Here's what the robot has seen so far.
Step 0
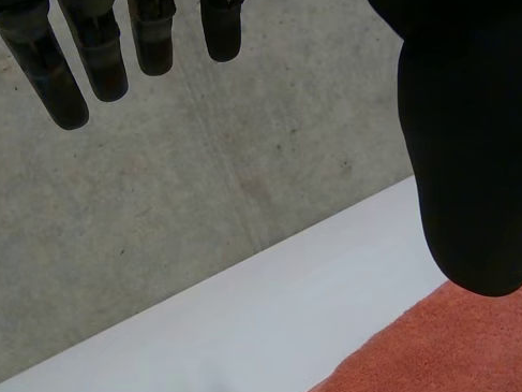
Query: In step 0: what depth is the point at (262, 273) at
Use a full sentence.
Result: The scene depth at the point at (262, 273) is 616mm.
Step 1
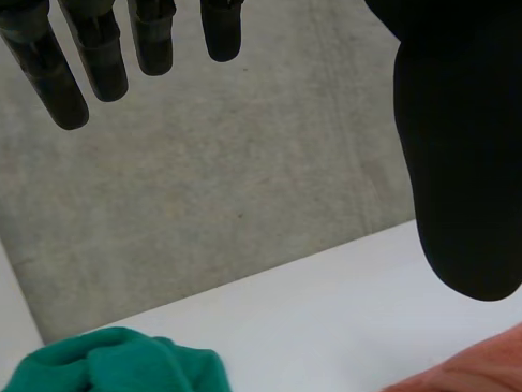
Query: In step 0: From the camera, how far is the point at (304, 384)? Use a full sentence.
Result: The z-distance from the camera to the point at (304, 384) is 328mm.
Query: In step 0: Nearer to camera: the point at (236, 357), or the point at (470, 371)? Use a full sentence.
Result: Between the point at (470, 371) and the point at (236, 357), the nearer to the camera turns out to be the point at (470, 371).
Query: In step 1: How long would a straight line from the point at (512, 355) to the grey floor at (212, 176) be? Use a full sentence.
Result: The segment joining the point at (512, 355) and the grey floor at (212, 176) has a length of 480mm.
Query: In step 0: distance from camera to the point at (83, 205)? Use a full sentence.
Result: The point at (83, 205) has a depth from the camera of 617mm.
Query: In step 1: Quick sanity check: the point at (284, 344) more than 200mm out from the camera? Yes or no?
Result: yes
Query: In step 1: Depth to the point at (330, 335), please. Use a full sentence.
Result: Relative to the camera, the point at (330, 335) sits at a depth of 418mm.
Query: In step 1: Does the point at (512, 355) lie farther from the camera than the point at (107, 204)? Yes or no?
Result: no
